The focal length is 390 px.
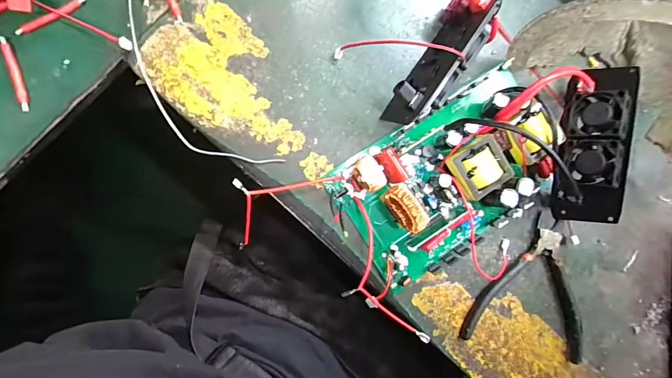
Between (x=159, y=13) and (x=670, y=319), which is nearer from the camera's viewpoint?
(x=159, y=13)

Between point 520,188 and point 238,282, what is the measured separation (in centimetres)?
28.9

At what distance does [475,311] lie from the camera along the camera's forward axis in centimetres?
36.3

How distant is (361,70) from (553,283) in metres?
0.279

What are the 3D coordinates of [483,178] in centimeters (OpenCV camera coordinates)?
(12.8, -0.9, 33.3)

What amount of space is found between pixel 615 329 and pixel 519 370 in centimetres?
11.7

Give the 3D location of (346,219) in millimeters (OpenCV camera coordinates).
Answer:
(10, 28, 355)

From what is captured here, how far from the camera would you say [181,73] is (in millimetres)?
329

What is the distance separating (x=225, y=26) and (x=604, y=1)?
286 millimetres

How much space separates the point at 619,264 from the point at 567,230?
0.068 m

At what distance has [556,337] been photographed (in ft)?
1.256

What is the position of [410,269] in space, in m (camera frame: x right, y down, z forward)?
(0.069, 0.074, 0.357)

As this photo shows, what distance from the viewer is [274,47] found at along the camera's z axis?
1.118 ft

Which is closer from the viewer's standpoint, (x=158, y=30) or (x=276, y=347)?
(x=158, y=30)

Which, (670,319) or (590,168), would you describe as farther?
(670,319)

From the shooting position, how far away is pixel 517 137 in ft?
1.113

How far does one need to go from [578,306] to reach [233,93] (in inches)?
15.20

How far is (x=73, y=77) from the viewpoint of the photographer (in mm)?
320

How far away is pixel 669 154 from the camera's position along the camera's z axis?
36.1cm

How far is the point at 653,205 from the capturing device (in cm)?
39.6

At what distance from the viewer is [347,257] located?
13.92 inches
